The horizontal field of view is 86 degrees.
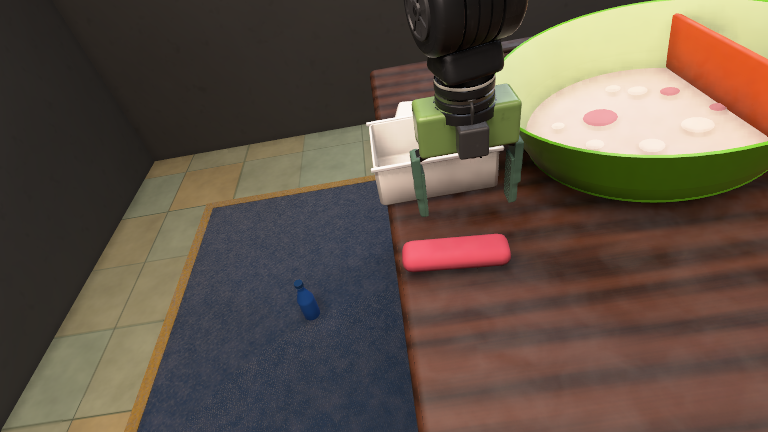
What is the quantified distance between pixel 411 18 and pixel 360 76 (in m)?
1.805

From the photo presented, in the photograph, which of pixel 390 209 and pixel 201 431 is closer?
pixel 390 209

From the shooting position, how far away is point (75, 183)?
173.4cm

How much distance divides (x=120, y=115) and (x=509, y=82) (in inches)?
81.89

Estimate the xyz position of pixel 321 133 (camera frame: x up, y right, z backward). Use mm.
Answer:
(457, -346, -2293)

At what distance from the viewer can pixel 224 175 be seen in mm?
2130

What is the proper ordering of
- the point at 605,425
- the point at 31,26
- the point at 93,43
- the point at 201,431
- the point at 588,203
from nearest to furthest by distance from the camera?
the point at 605,425, the point at 588,203, the point at 201,431, the point at 31,26, the point at 93,43

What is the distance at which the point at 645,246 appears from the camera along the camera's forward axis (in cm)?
56.0

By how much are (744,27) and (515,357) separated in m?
0.695

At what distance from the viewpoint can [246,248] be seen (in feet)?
5.535

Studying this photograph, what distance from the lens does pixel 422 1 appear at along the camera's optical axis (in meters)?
0.354

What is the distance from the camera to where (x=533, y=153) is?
2.131ft

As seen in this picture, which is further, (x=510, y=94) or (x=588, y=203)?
(x=588, y=203)

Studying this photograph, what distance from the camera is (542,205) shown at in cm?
64.6

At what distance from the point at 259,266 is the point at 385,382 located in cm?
69.8

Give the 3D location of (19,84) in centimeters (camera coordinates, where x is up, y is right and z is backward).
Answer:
(49.1, -136.0, -154.4)

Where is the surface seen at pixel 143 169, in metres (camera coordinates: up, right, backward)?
(0.250, -1.292, -2.224)

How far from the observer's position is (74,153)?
175.6 centimetres

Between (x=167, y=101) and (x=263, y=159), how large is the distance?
555mm

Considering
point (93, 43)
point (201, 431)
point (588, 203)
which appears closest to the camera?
point (588, 203)

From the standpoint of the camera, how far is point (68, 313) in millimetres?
1588

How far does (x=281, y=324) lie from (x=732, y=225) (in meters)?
1.215

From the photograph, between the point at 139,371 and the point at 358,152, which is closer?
the point at 139,371
